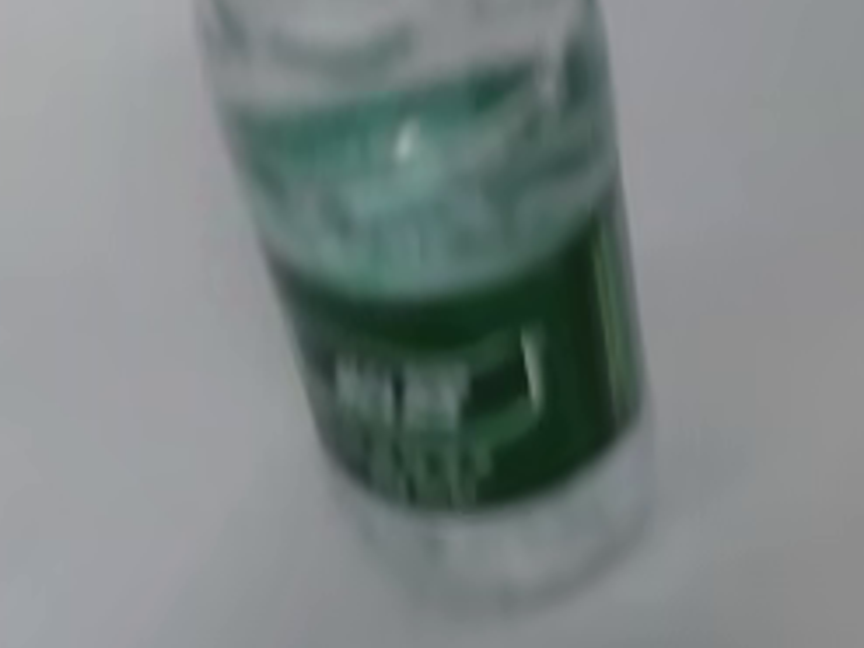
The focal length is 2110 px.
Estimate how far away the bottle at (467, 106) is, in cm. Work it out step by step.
Physical size ≈ 5.7 cm
Edge pixels: (227, 147), (610, 83)
Size in the image = √((610 - 227)² + (147 - 83)²) = 388 px
Depth = focal length · physical size / size in the image = 2110 · 5.7 / 388 = 31.0 cm
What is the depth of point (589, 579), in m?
0.38
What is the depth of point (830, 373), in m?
0.41
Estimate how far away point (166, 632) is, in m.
0.39
